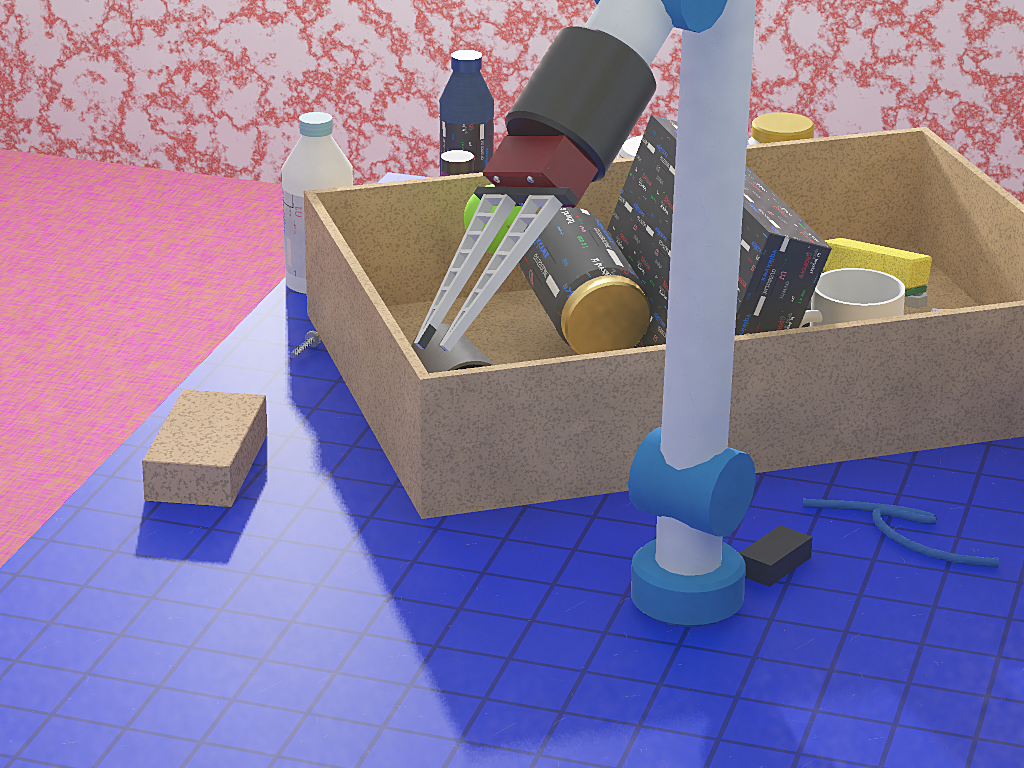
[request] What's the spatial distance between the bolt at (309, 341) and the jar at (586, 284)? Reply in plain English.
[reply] Estimated: 28 cm.
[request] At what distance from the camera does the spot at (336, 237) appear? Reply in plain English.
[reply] About 227 cm.
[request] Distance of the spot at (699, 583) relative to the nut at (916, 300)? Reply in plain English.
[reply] About 60 cm, straight-line.
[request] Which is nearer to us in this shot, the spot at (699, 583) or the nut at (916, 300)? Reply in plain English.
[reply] The spot at (699, 583), it seems.
